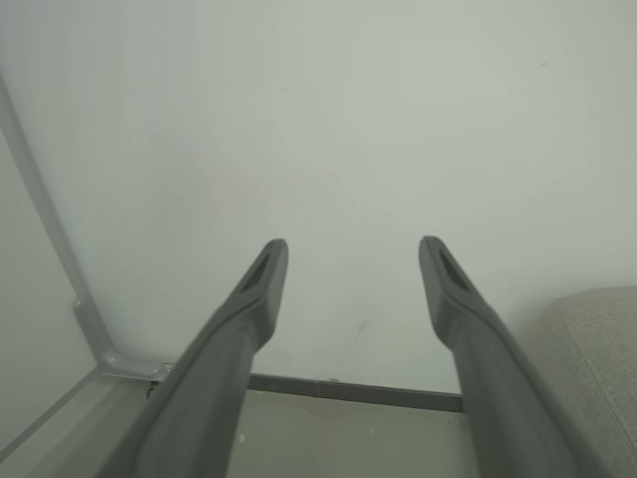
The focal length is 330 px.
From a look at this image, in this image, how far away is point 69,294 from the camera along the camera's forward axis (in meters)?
0.707

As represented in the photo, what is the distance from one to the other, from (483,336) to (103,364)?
2.906ft

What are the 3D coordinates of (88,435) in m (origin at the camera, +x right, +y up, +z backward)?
(-0.471, -0.403, -0.695)

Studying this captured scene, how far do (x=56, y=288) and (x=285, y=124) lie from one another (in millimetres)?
579

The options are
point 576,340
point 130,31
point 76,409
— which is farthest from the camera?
point 76,409

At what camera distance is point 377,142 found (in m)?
0.446

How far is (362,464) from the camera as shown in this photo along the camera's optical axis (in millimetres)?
567

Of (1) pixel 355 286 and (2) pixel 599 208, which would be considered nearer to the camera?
(2) pixel 599 208

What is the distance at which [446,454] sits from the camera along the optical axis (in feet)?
1.832

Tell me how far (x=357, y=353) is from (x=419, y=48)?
0.504m

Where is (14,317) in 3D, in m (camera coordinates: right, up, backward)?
(-0.546, -0.141, -0.610)

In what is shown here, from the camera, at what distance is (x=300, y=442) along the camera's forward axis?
620mm

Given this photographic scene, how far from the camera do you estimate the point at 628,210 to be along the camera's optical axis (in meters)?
0.386

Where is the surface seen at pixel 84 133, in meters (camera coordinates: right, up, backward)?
(-0.401, 0.181, -0.583)

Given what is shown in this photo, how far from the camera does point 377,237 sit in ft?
1.666

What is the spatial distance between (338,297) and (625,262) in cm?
41.1

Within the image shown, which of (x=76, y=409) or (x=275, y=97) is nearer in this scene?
(x=275, y=97)

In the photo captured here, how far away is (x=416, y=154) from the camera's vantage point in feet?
1.435

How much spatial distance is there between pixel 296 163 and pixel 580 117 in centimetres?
35.8

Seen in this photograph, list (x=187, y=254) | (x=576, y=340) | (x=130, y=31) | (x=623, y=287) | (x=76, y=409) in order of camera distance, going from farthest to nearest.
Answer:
(x=76, y=409)
(x=187, y=254)
(x=130, y=31)
(x=623, y=287)
(x=576, y=340)

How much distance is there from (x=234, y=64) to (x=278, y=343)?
1.624 feet

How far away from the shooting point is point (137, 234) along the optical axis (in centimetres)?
64.7

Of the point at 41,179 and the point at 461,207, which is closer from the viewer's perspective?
the point at 461,207
